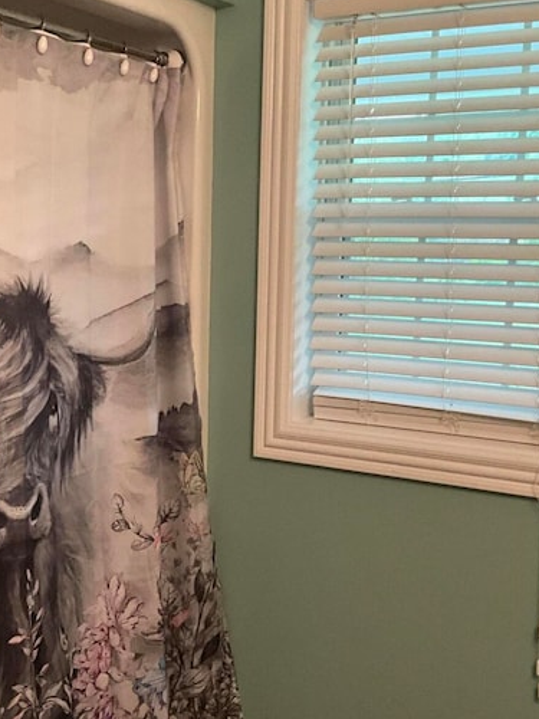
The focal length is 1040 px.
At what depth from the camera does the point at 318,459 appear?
2.24 meters

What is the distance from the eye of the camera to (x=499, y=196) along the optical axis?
2.03 metres

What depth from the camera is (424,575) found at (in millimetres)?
2162

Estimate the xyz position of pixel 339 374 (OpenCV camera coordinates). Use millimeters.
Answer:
(153, 32, 2262)

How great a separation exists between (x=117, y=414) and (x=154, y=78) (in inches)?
27.6

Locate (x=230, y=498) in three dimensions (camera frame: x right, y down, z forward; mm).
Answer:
(-89, 317, 2377)

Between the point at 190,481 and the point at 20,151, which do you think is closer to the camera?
the point at 20,151

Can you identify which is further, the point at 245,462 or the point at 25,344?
the point at 245,462

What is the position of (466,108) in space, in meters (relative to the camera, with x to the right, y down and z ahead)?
(0.39, -0.50, 2.05)

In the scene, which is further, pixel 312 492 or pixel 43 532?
pixel 312 492

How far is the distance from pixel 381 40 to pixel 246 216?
47 centimetres

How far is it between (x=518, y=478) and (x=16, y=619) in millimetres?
983

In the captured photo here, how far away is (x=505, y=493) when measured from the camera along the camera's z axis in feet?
6.75

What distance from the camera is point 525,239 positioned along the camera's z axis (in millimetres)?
2034

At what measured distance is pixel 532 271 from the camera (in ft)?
6.67

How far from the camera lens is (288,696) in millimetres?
2342

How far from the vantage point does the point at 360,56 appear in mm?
2161

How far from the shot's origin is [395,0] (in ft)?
6.86

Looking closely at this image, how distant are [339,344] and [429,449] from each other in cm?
30

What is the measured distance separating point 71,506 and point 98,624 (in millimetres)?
257

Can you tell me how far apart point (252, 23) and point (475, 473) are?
42.2 inches
